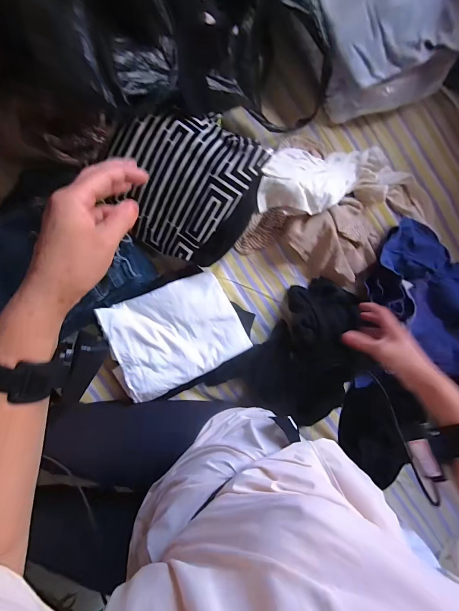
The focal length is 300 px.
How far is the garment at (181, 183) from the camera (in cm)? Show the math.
Edges: (107, 155), (270, 155)
Physical span ≈ 28.3 cm
Span in pixels = 270 - 107 = 163 px
Depth = focal length · physical span / span in pixels = 300 · 28.3 / 163 = 52.1 cm
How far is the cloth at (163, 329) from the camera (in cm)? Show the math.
Edges: (113, 358), (236, 311)
Physical span ≈ 24.9 cm
Span in pixels = √((236 - 113)² + (358 - 311)²) = 132 px
Depth = focal length · physical span / span in pixels = 300 · 24.9 / 132 = 56.6 cm
